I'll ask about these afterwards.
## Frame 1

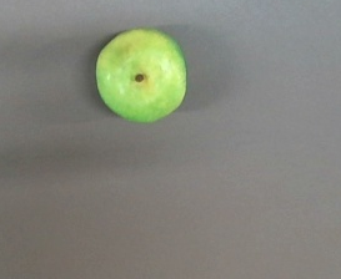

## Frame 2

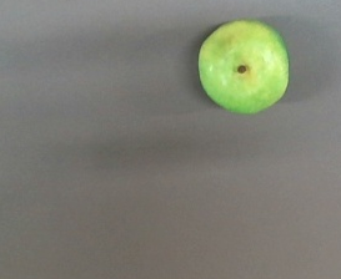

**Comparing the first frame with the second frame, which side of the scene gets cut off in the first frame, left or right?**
left

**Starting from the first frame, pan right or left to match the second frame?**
left

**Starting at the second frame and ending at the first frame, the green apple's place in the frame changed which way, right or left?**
left

